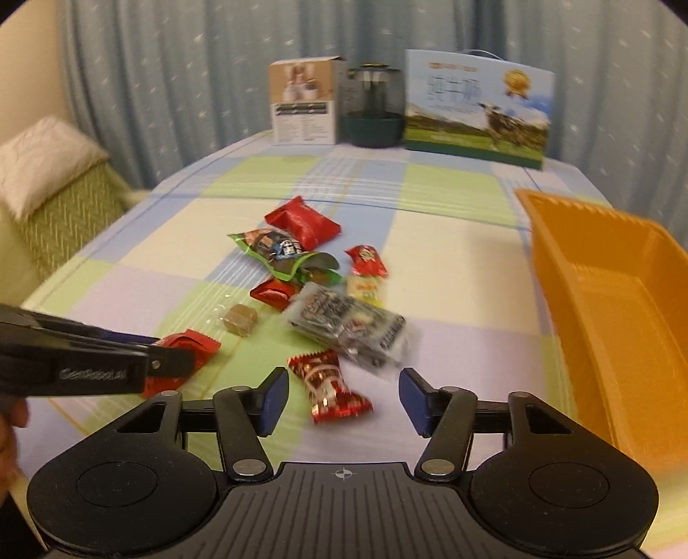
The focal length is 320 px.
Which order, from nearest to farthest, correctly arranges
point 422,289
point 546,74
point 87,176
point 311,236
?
1. point 422,289
2. point 311,236
3. point 546,74
4. point 87,176

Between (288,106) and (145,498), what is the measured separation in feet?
2.189

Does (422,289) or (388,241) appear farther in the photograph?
(388,241)

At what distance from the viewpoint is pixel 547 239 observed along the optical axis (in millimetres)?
195

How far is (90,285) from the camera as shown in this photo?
286 mm

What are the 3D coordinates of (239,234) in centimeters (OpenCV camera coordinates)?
(-9.8, -5.9, 29.0)

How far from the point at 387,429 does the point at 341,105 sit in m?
0.600

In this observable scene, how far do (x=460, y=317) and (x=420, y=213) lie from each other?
0.556 ft

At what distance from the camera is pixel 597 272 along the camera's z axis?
0.263m

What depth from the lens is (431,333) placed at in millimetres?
222

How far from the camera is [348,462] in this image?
0.156 m

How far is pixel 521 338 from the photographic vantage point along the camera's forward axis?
0.699 ft

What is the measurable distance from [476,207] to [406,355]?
0.826ft

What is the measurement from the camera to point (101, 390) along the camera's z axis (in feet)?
0.321

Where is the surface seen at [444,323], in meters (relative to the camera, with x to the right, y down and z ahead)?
(0.074, 0.019, 0.229)

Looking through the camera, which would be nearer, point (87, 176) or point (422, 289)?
point (422, 289)

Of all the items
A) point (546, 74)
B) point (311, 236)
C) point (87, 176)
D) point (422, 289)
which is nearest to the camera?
point (422, 289)

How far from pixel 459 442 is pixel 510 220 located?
1.163 ft

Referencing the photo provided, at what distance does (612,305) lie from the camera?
0.228 meters

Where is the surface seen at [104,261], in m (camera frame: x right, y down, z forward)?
(-0.300, -0.045, 0.322)

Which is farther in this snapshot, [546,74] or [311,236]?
[546,74]

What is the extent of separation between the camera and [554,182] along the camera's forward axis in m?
0.457

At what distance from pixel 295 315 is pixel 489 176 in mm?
415
